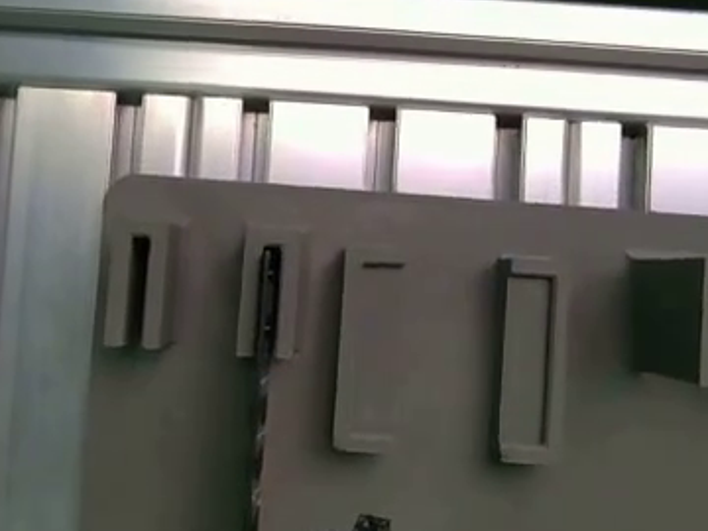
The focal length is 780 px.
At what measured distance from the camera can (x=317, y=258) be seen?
233 millimetres

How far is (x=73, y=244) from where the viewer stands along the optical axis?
9.09 inches

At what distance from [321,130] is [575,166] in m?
0.080

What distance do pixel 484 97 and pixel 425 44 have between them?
2.5 centimetres

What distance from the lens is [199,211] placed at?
230 millimetres

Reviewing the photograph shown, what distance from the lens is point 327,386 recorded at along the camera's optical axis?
234 mm

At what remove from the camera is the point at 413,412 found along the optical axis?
23.6cm

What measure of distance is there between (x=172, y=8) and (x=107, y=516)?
154mm

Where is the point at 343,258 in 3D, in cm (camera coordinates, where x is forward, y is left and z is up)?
(23.3, 0.4, 0.2)

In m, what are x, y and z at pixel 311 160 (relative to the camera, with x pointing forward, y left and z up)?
(0.239, 0.013, 0.032)

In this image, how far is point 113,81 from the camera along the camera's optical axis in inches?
9.17

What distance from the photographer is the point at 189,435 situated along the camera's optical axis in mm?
230

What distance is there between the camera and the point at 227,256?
23.1 centimetres

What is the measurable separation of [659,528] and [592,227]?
9.2 cm

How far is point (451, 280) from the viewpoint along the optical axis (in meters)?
0.237

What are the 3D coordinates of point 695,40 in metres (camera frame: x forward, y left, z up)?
(0.250, -0.106, 0.071)

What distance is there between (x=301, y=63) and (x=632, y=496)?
6.45 inches

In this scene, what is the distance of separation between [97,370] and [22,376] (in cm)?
2.4
